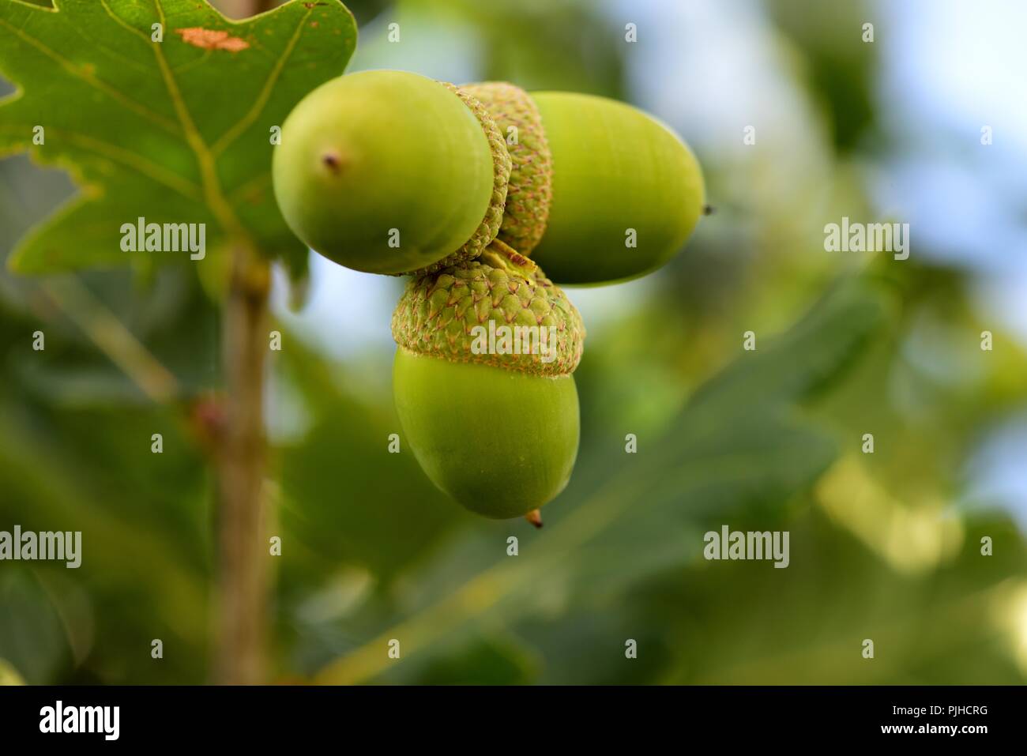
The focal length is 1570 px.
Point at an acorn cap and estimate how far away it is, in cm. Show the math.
Pixel: (491, 315)
Edges: (399, 303), (584, 330)
Size in pixels = sqrt((584 - 399)**2 + (330 - 303)**2) = 187 px
True size ~ 1.4 cm
Depth = focal length * true size / size in pixels = 1570 * 1.4 / 187 = 11.8 cm
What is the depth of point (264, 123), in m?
0.144
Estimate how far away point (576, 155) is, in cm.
13.1
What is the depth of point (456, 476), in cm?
12.0
